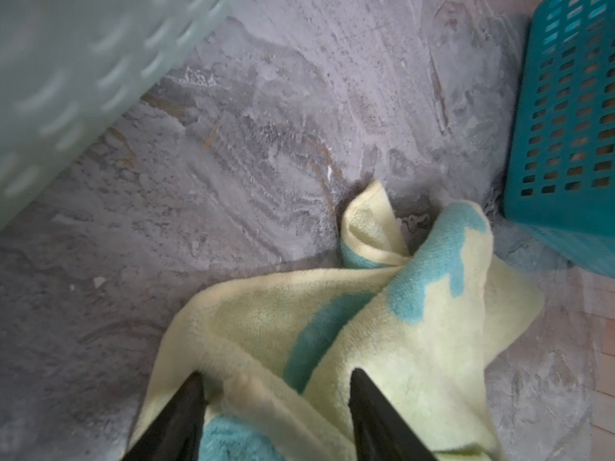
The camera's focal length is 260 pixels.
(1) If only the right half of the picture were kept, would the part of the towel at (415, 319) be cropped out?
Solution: No.
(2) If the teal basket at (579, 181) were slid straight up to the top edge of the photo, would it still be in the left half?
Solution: No.
